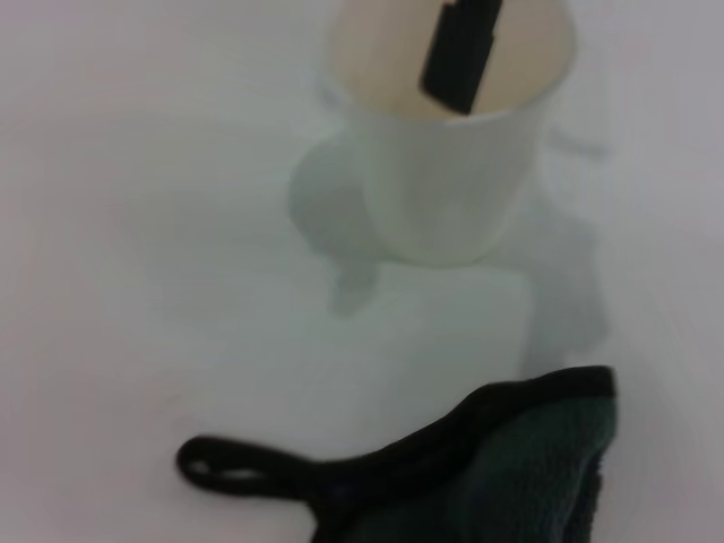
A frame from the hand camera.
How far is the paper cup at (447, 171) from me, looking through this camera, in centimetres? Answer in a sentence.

The camera is separated from the paper cup at (447, 171) by 19.5cm.

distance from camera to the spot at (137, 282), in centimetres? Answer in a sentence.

The estimated depth of the spot at (137, 282) from the camera is 24.8cm.

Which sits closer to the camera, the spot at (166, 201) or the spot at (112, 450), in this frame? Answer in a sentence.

Of the spot at (166, 201) and the spot at (112, 450), the lower depth value goes to the spot at (112, 450).

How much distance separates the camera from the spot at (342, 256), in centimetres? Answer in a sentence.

The z-distance from the camera to the spot at (342, 256) is 25.0cm.

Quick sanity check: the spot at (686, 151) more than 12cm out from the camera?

Yes

